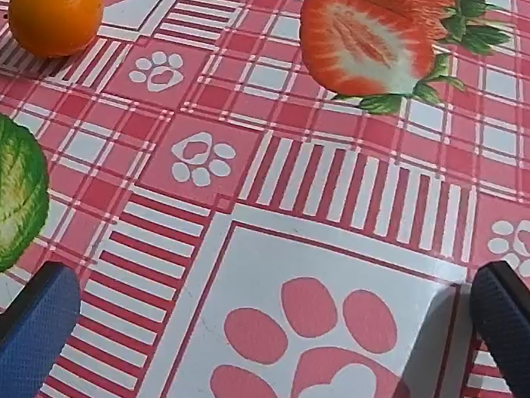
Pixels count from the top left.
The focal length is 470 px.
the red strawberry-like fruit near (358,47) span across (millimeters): 49
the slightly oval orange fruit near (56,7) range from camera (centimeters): 14.0
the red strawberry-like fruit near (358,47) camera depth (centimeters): 16.2
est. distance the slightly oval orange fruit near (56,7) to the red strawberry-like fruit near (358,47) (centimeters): 10.6
